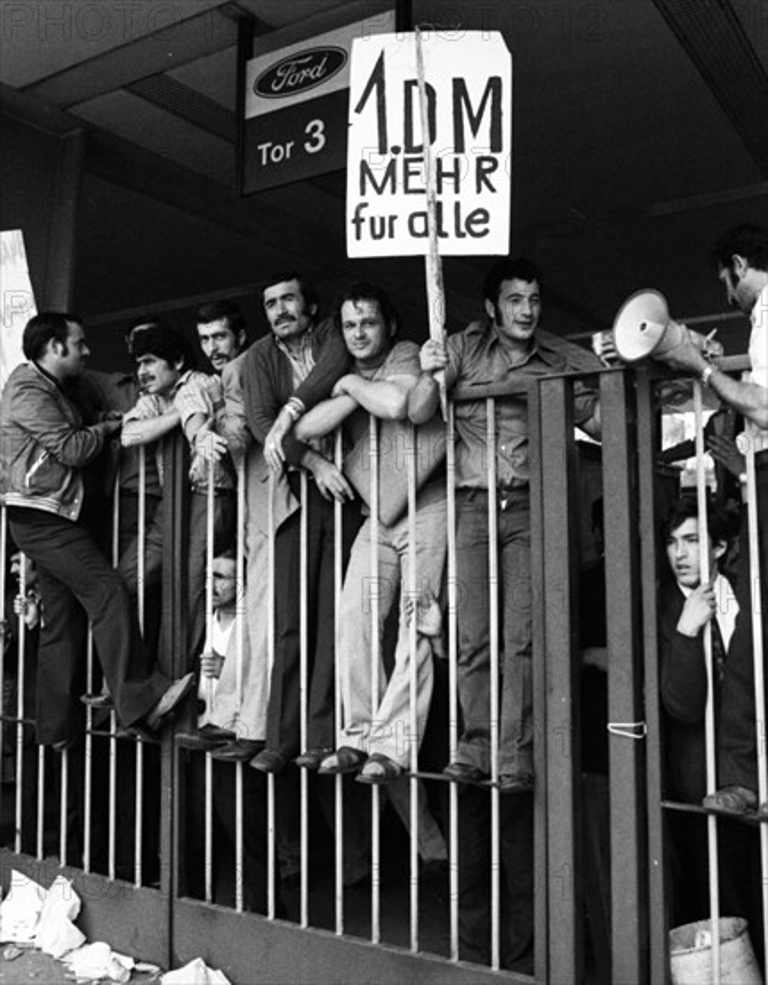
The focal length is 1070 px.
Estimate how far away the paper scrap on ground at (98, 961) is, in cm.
343.4
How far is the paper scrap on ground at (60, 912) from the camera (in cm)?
367.0
